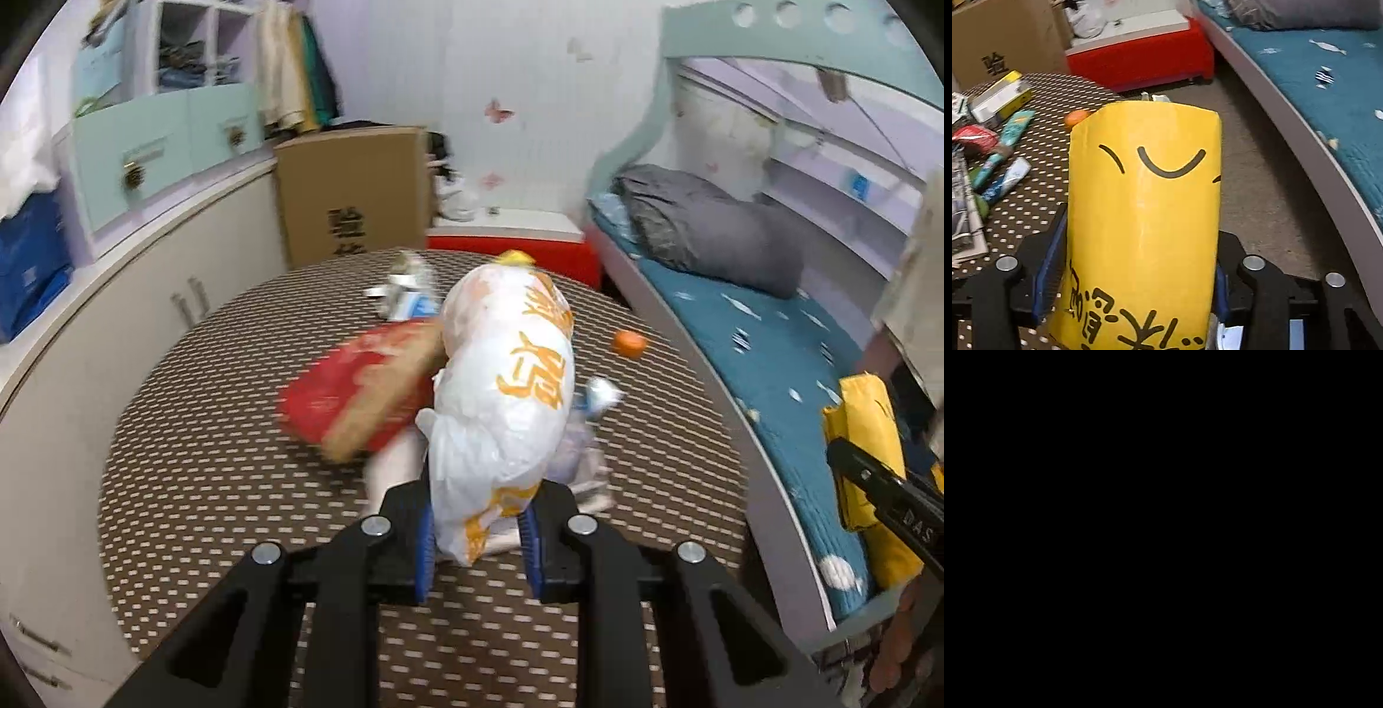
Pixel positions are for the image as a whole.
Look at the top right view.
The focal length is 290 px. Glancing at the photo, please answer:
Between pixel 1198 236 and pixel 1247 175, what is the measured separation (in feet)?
3.605

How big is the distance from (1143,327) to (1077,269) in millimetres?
29

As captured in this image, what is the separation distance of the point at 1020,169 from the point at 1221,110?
1.299 metres

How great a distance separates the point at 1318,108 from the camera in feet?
2.349

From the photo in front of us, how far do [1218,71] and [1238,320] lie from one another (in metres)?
1.802

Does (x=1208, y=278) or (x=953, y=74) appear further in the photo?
(x=953, y=74)

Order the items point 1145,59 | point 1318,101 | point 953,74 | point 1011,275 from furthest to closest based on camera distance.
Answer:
point 1145,59 > point 953,74 > point 1318,101 > point 1011,275

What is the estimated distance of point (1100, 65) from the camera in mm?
1408

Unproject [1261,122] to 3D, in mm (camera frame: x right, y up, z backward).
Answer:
(463, 245, -1341)

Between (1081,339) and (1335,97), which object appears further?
(1335,97)

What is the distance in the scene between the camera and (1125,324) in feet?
0.250

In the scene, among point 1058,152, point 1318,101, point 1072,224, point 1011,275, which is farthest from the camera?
point 1318,101

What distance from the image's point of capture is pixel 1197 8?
1507mm

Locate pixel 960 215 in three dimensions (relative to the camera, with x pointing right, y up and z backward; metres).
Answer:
(-0.177, -0.042, -0.202)

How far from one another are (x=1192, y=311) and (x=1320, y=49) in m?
1.188

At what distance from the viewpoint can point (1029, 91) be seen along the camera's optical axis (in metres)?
0.366

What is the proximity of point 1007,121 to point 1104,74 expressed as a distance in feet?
3.941

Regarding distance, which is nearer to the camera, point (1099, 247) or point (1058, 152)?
point (1099, 247)

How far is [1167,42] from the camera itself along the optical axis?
1.388 meters

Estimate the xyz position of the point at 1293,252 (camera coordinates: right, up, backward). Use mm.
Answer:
(431, -271, -889)

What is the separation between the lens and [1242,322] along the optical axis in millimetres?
73

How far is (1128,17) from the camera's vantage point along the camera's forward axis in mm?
1553

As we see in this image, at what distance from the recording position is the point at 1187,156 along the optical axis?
0.278 ft
